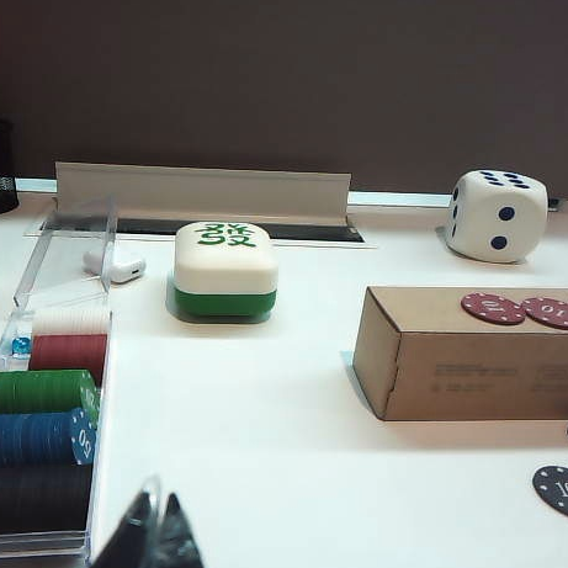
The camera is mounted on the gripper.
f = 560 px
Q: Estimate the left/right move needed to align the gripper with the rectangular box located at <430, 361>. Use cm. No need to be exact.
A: Right by 14 cm.
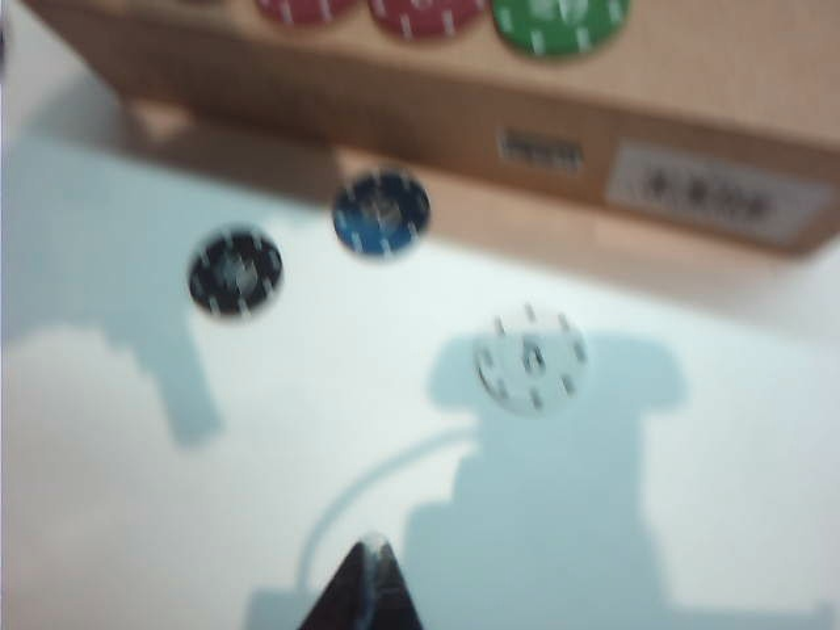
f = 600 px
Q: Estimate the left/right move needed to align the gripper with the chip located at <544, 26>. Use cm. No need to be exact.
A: Right by 4 cm.
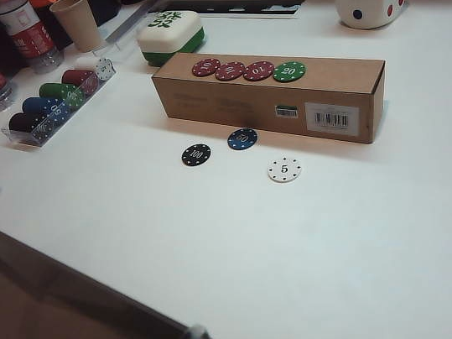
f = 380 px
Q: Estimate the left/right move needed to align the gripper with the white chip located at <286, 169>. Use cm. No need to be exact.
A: Right by 6 cm.
